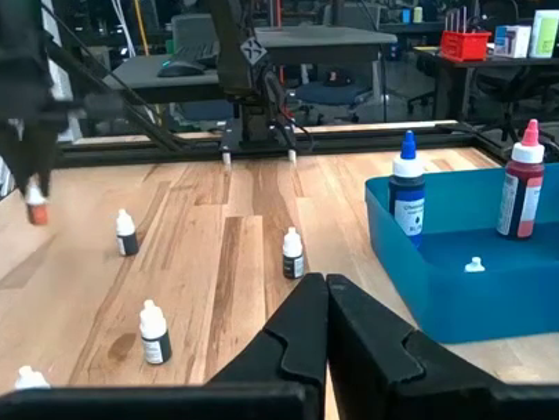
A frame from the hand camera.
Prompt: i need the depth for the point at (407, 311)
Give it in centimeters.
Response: 36.7 cm

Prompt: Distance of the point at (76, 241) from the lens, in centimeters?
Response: 50.2 cm

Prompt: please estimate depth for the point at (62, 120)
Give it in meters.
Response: 0.419 m

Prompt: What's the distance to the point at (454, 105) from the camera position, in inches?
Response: 121.5 in

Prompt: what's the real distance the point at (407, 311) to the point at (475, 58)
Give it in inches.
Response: 102.5 in

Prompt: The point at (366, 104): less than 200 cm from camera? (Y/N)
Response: N

